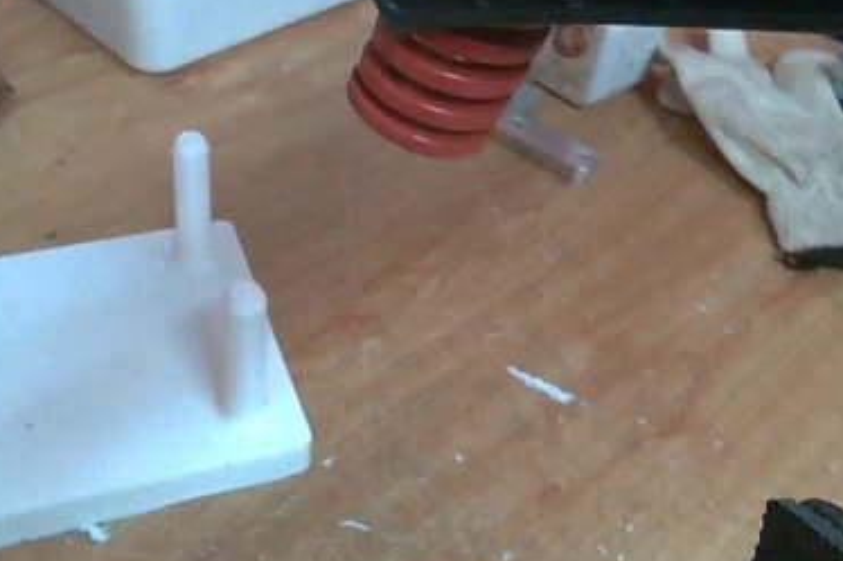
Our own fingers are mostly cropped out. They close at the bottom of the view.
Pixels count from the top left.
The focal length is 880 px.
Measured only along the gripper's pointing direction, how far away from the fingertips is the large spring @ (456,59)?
7.3 cm

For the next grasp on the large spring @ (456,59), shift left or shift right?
right

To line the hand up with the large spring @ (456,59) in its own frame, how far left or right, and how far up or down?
right: 2.0 cm and up: 3.5 cm

